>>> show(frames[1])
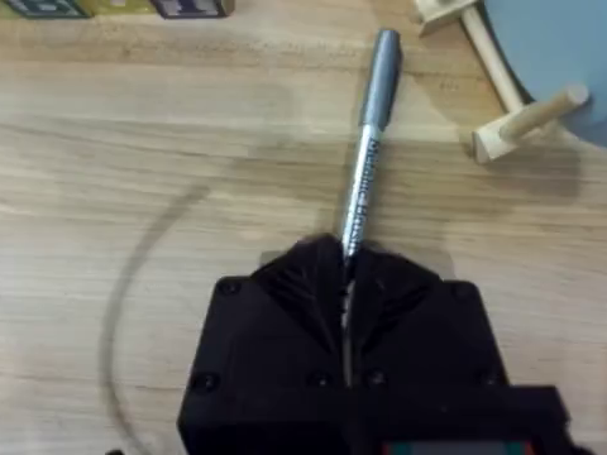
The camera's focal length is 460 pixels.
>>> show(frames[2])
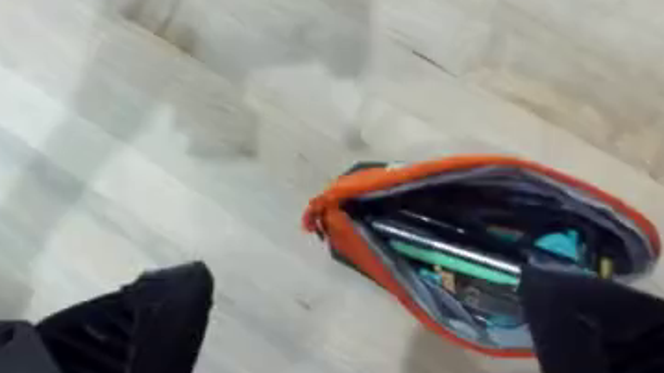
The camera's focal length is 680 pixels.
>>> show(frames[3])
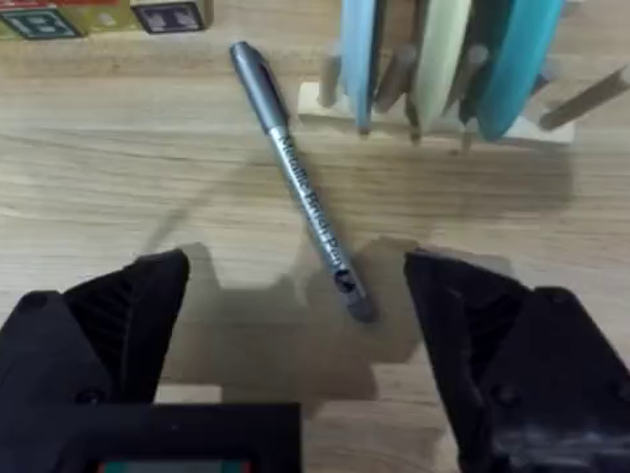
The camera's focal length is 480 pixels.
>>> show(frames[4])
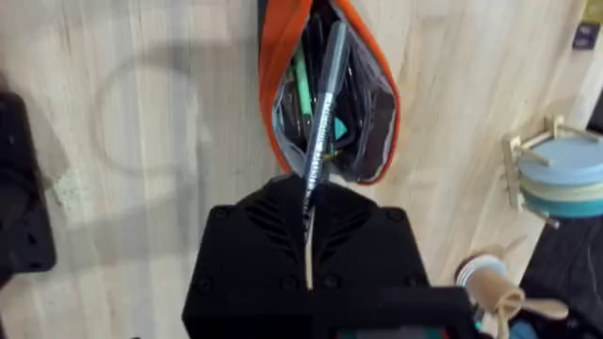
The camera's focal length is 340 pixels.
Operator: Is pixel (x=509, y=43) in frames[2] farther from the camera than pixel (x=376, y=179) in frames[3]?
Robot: yes
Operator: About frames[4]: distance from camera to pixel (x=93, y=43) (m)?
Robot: approx. 0.317 m
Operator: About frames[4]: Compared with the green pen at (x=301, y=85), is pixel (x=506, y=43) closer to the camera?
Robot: no
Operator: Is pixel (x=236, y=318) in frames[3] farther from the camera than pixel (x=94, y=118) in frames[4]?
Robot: no
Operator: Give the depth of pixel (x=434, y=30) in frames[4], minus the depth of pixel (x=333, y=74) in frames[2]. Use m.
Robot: -0.153 m
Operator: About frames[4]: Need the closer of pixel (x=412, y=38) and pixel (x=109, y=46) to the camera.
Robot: pixel (x=109, y=46)
